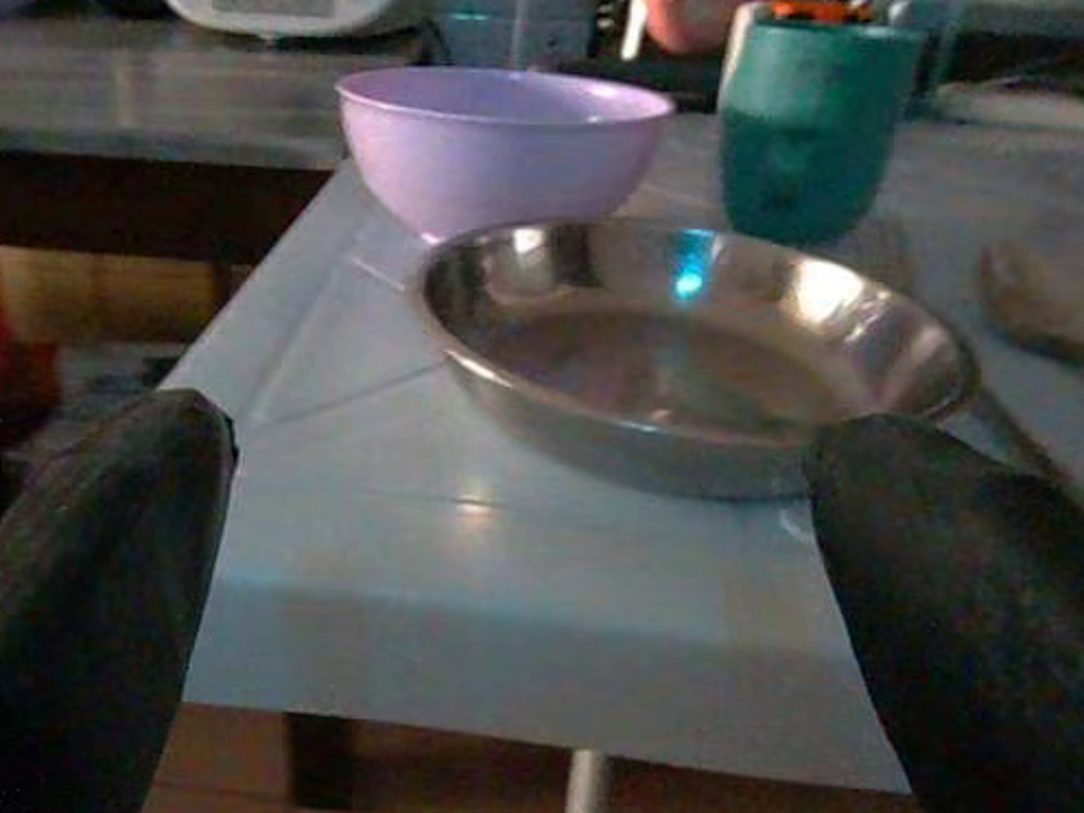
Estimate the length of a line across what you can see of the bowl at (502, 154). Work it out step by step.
Actual span: about 12.3 cm
Endpoints: (352, 154), (652, 154)
Span in pixels = 652 - 352 = 300 px
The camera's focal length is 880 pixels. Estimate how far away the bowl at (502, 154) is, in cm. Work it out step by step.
Depth = focal length * actual span / span in pixels = 880 * 12.3 / 300 = 36.1 cm
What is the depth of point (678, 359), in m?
0.27
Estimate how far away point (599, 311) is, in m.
0.30
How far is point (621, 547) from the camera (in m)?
0.19
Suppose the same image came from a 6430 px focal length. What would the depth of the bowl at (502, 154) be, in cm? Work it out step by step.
Depth = focal length * actual span / span in pixels = 6430 * 12.3 / 300 = 263.6 cm
